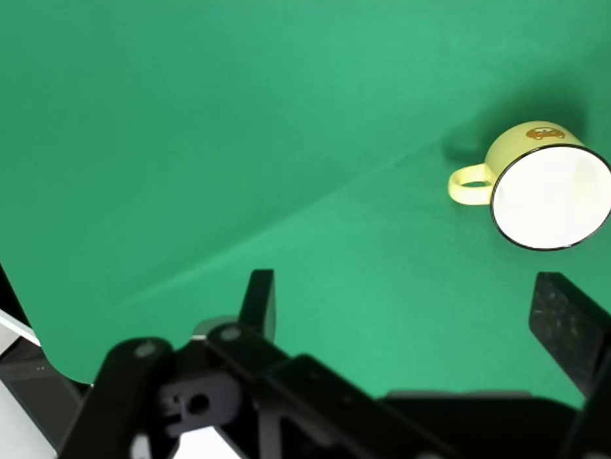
> What's the camera depth reading for the cup near (552, 197), in cm? No need to be exact.
The distance from the camera to the cup near (552, 197) is 38 cm.
> I'm wondering how far the spot at pixel (337, 267) is from the cup near (552, 197). (in cm) No need to be exact.
The cup near (552, 197) and the spot at pixel (337, 267) sit about 24 cm from each other.
> Is the spot at pixel (146, 437) located more distant from the camera compared to the spot at pixel (108, 186)? Reply YES or NO.
NO
> What is the depth value of the spot at pixel (337, 267), in cm? No need to be exact.
The z-distance from the camera to the spot at pixel (337, 267) is 55 cm.
> The spot at pixel (160, 355) is it farther from camera than the spot at pixel (94, 237)? Reply YES or NO.
NO
